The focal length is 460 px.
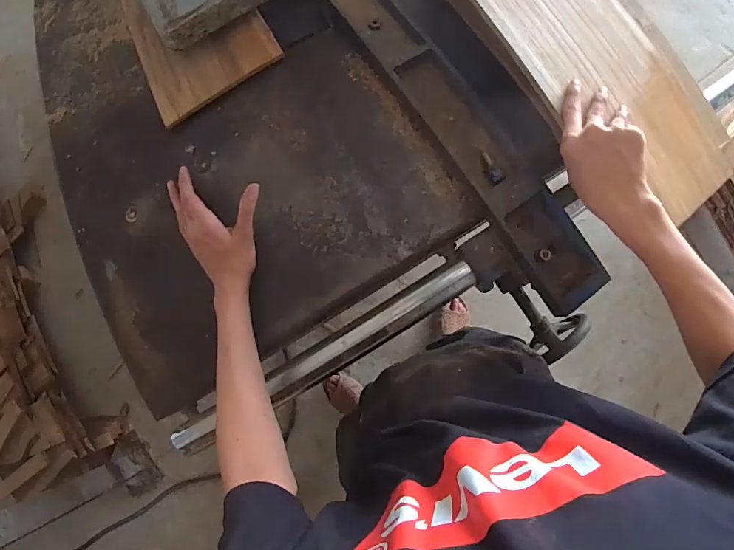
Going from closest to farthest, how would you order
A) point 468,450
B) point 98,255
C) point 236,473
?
1. point 468,450
2. point 236,473
3. point 98,255

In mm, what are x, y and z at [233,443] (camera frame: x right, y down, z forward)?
(-140, 173, 431)

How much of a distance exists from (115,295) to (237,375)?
28.2cm

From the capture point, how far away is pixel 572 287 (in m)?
0.553

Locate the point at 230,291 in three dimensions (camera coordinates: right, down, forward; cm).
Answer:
(-17.0, 2.2, 54.7)

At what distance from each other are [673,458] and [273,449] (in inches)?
14.39

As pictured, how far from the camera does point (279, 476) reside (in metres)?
0.419

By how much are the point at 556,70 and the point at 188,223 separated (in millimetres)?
500

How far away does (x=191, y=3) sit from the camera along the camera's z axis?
52.5 centimetres

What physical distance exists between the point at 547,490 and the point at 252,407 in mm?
321

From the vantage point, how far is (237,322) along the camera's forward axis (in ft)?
1.763

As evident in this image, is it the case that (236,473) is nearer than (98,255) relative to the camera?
Yes

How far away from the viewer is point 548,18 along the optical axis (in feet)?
1.544

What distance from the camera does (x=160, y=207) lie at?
631 millimetres

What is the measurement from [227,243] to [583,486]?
0.467m

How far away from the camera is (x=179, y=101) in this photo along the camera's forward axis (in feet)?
2.017

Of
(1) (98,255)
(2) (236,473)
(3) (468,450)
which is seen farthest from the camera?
(1) (98,255)

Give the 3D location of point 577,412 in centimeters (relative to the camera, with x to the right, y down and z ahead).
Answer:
(17.1, 11.9, 33.8)

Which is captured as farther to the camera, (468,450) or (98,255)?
(98,255)

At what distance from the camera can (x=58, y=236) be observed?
155.4cm

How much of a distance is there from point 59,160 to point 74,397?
1.089 m

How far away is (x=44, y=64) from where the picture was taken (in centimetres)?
66.9
